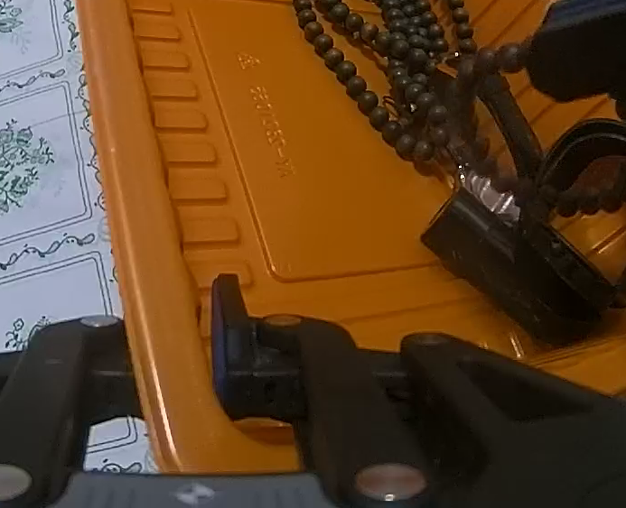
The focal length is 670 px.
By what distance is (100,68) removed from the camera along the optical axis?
13.9 cm

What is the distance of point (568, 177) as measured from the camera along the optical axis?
21.2cm

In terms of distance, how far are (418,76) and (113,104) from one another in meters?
0.156

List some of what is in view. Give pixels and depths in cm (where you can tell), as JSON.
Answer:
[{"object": "orange tray", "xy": [213, 114], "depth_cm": 22.7}, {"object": "dark bead bracelet", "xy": [597, 177]}, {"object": "black watch", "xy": [547, 251], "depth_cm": 21.0}, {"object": "long dark bead necklace", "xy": [380, 32]}]

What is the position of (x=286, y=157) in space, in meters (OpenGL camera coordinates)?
(-0.009, 0.033, -0.231)

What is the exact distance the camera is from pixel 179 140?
0.214 metres

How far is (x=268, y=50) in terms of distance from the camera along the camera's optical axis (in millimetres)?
256

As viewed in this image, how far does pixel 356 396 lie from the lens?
85 millimetres

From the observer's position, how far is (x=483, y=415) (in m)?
0.079

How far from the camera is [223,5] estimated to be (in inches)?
10.24

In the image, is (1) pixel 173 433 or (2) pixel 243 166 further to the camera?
(2) pixel 243 166

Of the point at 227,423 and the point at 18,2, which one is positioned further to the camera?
the point at 18,2

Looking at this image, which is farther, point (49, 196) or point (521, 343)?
point (49, 196)

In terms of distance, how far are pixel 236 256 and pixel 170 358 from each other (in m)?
0.093

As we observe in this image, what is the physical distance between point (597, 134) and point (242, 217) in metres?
0.117

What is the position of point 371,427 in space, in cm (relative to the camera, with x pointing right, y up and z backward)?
(0.7, -2.1, -7.9)

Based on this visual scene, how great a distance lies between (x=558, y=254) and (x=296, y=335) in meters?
0.133

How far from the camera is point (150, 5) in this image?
242 mm
